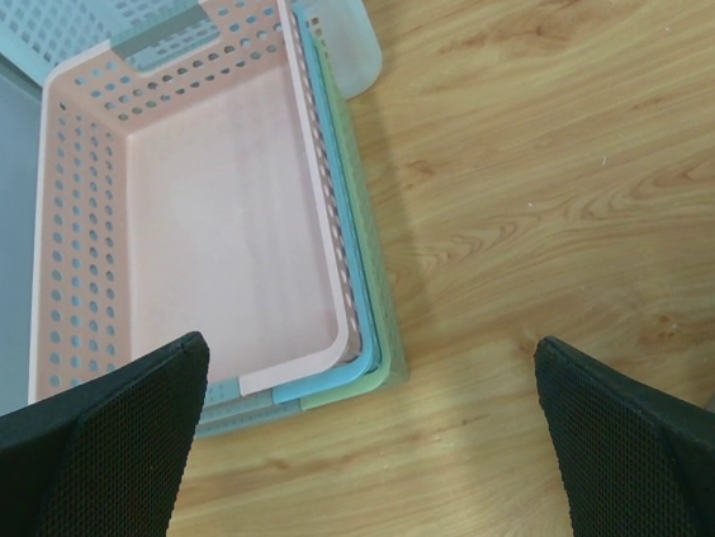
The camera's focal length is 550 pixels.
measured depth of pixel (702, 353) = 13.8 in
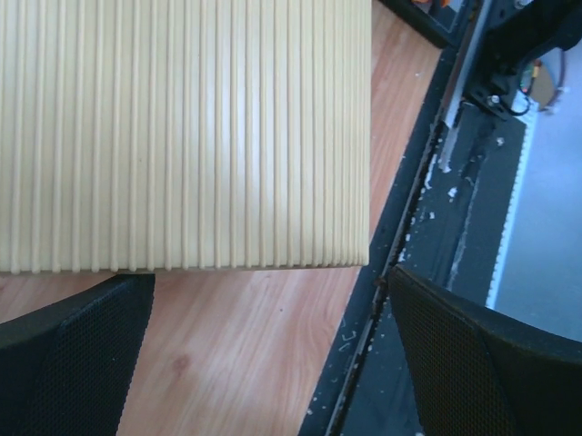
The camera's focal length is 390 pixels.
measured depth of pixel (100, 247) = 4.4 in
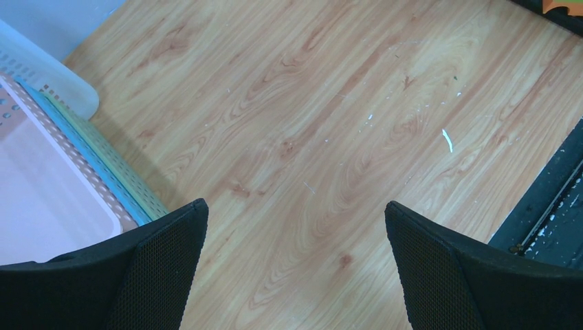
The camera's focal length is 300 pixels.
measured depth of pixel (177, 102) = 18.4 in
